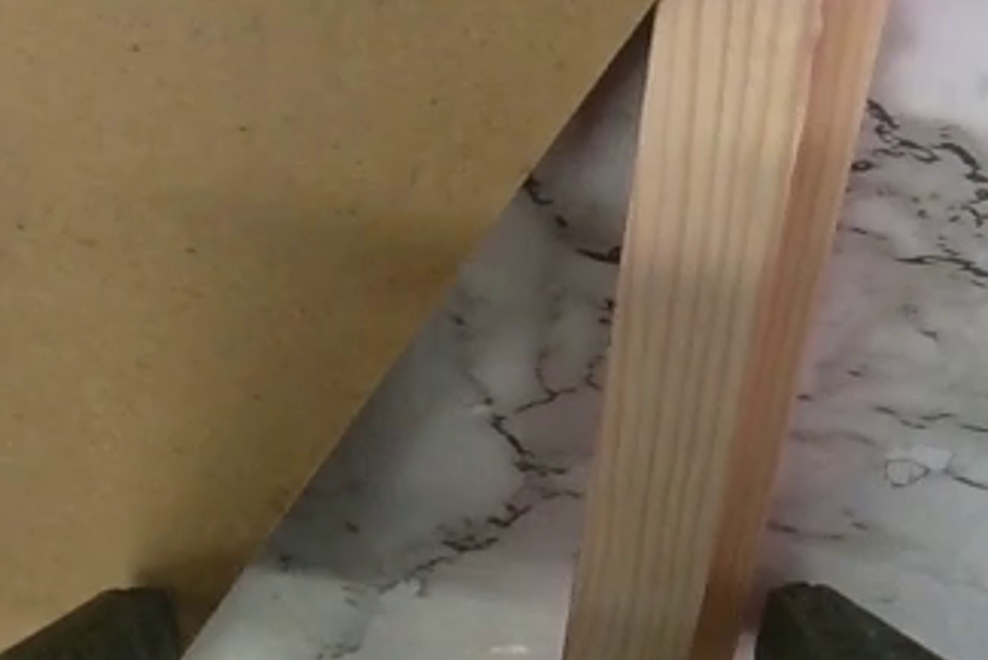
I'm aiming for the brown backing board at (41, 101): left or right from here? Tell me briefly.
Left, as far as I can tell.
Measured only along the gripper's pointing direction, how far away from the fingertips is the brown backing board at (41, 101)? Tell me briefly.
Around 25 millimeters to go.
